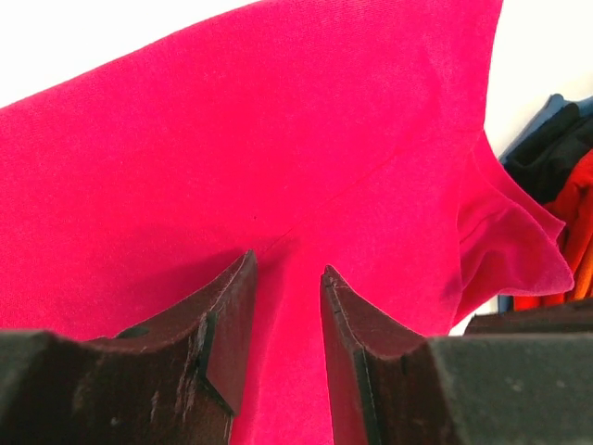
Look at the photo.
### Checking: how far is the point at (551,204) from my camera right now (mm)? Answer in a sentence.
The point at (551,204) appears at a camera distance of 229 mm.

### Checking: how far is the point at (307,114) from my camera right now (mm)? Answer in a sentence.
The point at (307,114) appears at a camera distance of 150 mm.

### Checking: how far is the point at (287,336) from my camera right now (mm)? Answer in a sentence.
The point at (287,336) appears at a camera distance of 168 mm.

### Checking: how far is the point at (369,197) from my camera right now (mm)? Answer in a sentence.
The point at (369,197) appears at a camera distance of 176 mm.

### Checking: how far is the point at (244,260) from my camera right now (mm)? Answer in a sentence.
The point at (244,260) appears at a camera distance of 144 mm.

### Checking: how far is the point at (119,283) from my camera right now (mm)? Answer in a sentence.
The point at (119,283) appears at a camera distance of 127 mm.

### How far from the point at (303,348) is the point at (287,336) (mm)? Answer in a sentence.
The point at (287,336) and the point at (303,348) are 13 mm apart.

